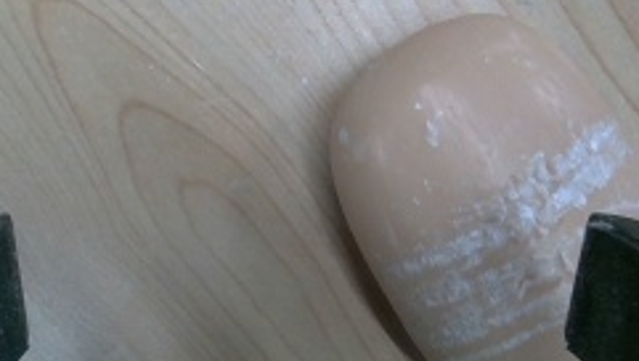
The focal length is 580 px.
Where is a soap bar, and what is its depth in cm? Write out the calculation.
Position in the image: (483, 218)
Endpoints: (384, 295), (628, 150)
Size in pixels = sqrt((628 - 384)**2 + (295 - 150)**2) = 284 px
Actual size ~ 5.6 cm
Depth = focal length * actual size / size in pixels = 580 * 5.6 / 284 = 11.4 cm
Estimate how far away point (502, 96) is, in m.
0.113
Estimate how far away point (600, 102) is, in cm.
11.6
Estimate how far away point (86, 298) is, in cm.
13.7
